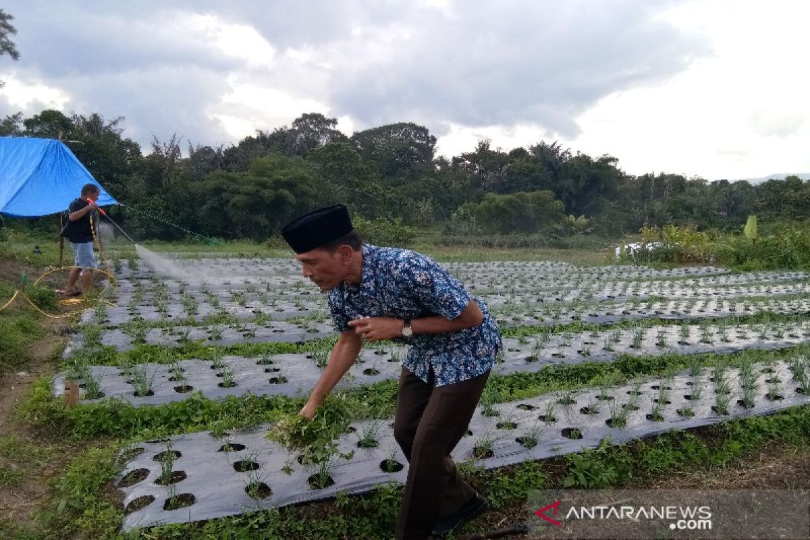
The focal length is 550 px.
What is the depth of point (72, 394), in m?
3.799
